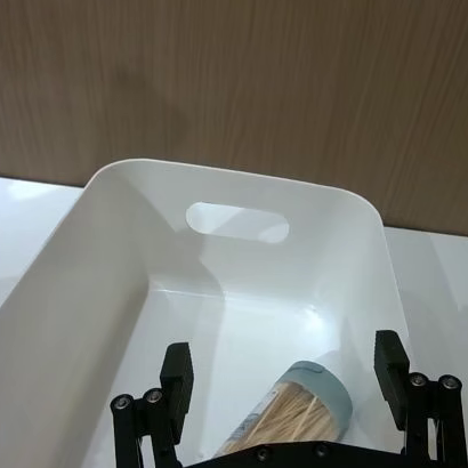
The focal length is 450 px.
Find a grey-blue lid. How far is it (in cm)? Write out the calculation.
Position in the image: (312, 374)
Edge pixels: (292, 365), (349, 418)
Size in the image = √((349 - 292)² + (418 - 365)²) = 78 px
True size ≈ 4.8 cm
Depth = focal length × true size / size in the image = 450 × 4.8 / 78 = 27.7 cm
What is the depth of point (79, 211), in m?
0.280
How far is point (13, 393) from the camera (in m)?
0.215
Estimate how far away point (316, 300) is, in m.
0.373
